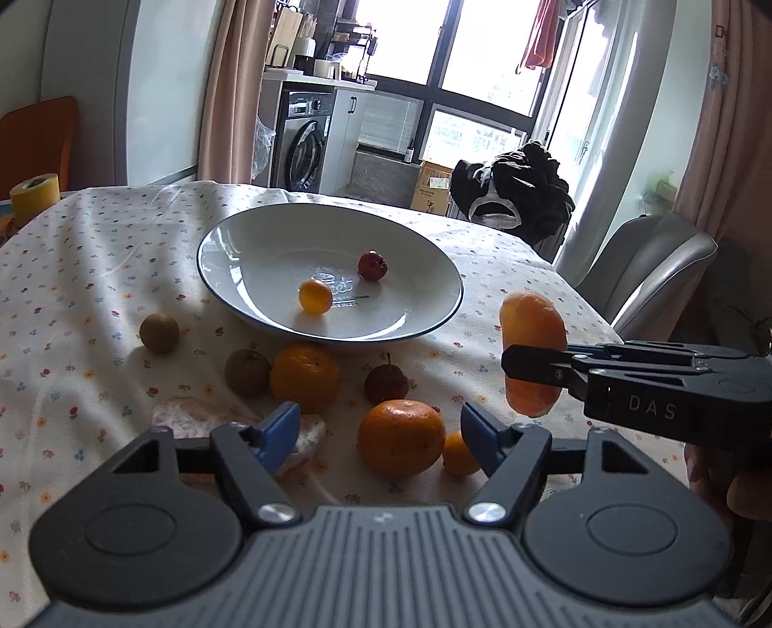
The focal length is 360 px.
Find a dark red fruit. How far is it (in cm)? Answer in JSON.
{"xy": [386, 384], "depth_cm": 20.6}
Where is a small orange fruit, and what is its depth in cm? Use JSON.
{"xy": [315, 297], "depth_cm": 24.8}
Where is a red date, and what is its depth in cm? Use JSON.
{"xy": [372, 264], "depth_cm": 30.1}
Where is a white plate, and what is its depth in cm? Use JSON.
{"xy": [425, 264], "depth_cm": 31.4}
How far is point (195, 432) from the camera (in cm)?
14.7
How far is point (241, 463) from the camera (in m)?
0.075
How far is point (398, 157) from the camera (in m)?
2.614
